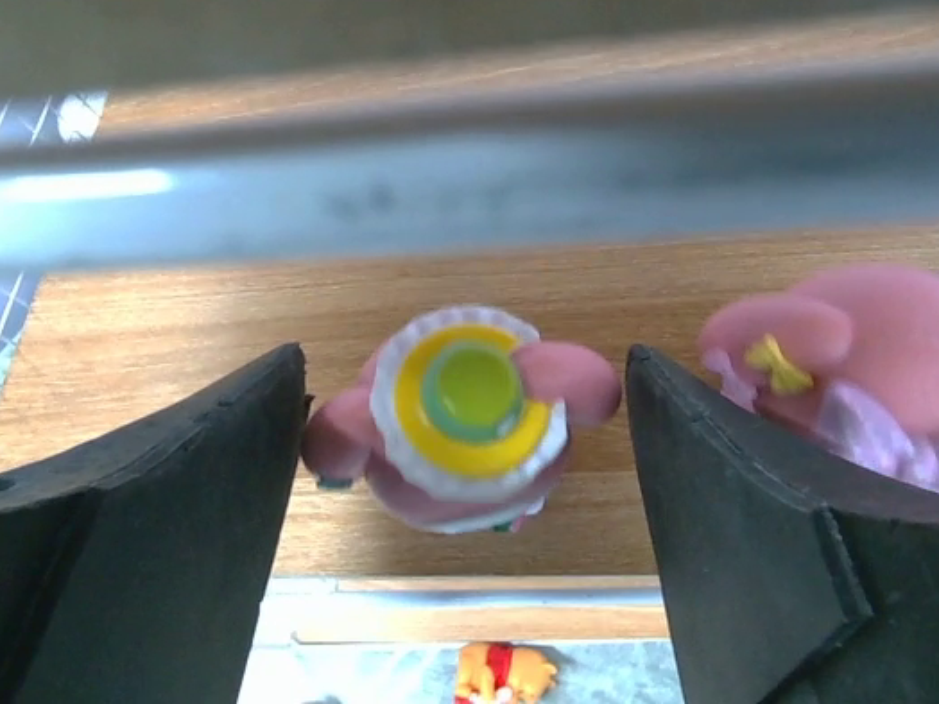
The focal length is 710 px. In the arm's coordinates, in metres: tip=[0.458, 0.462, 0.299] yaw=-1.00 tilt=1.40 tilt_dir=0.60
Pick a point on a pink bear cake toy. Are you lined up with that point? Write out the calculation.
Pink bear cake toy: at (459, 418)
Spot straight below the gripper: (465, 357)
Error right in the picture ~ 0.005 m
Error up in the picture ~ -0.022 m
Picture right, in the arm's axes = (cos(yaw), sin(yaw)) = (cos(-1.00), sin(-1.00)) = (0.540, -0.841)
Picture up, in the arm's axes = (-sin(yaw), cos(yaw)) = (0.841, 0.540)
Move = error right * picture right + error up * picture up = 0.005 * (0.540, -0.841) + (-0.022) * (0.841, 0.540) = (-0.016, -0.016) m
New position = tip + move = (0.458, 0.462) + (-0.016, -0.016) = (0.442, 0.446) m
Length of the move = sqrt((-0.016)**2 + (-0.016)**2) = 0.023 m
Lined up (within 0.02 m)? 0.023 >= 0.02, so no
